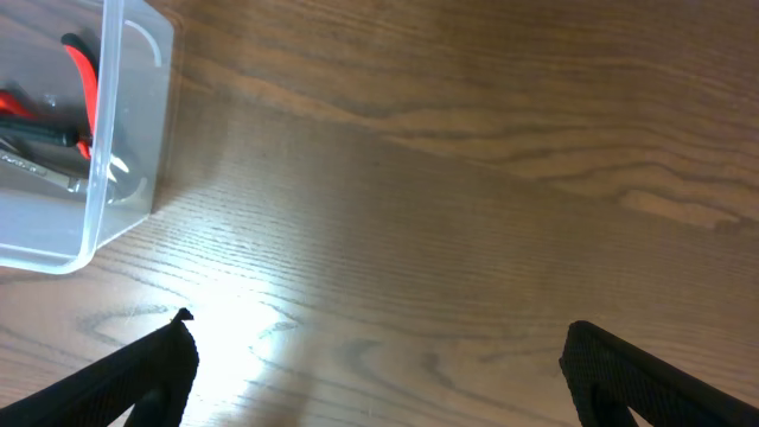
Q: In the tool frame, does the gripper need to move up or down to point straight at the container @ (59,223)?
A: Shift down.
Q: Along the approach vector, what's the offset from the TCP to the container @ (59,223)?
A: Approximately 21.2 cm.
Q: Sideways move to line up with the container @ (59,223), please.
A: 26.6 cm left, approximately.
